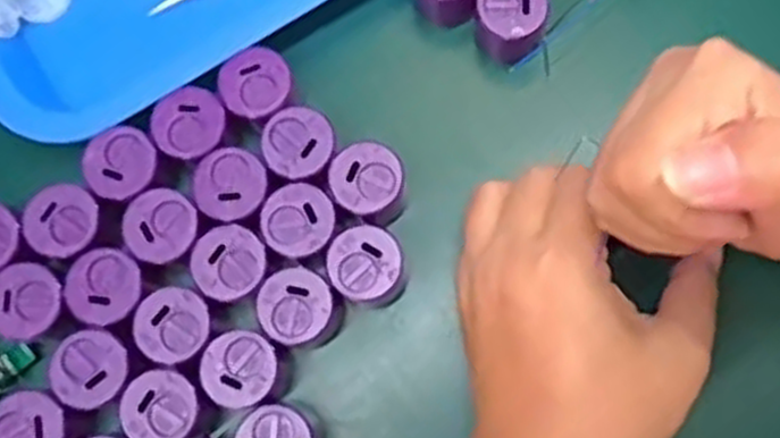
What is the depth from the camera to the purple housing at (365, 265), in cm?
35.4
